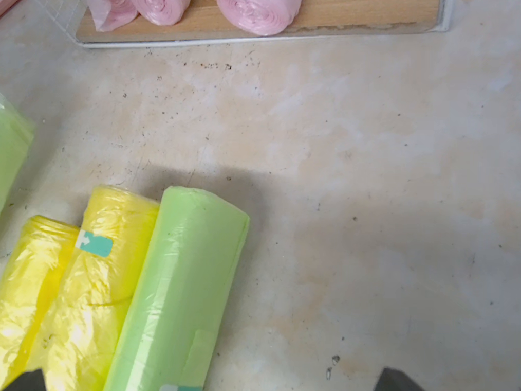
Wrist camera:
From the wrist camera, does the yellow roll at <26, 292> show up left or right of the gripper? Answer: Left.
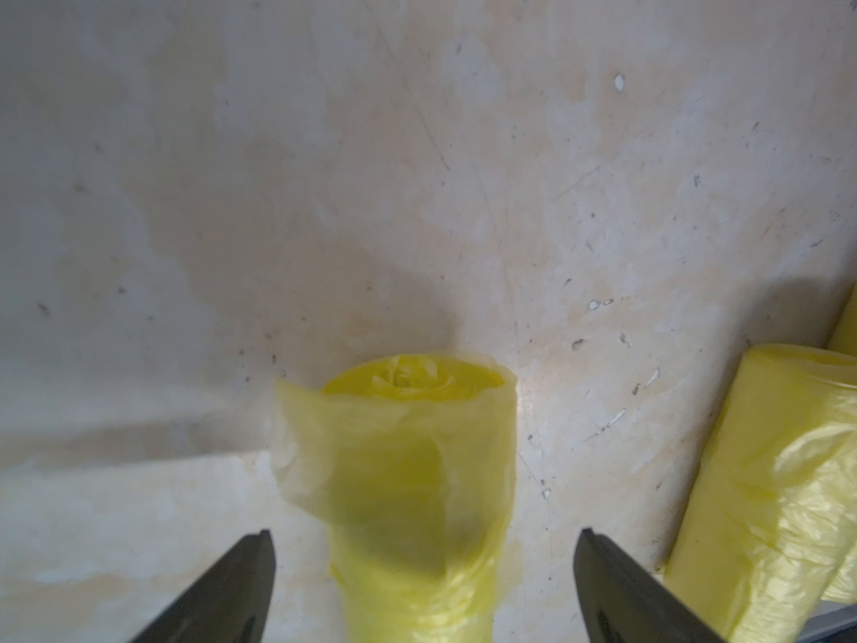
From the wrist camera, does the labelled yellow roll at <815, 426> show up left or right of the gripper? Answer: Right.
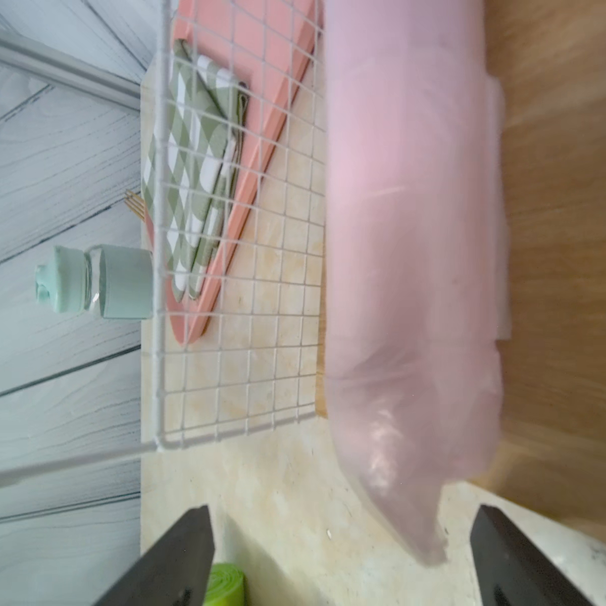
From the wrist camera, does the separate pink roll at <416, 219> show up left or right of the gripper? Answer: Right.
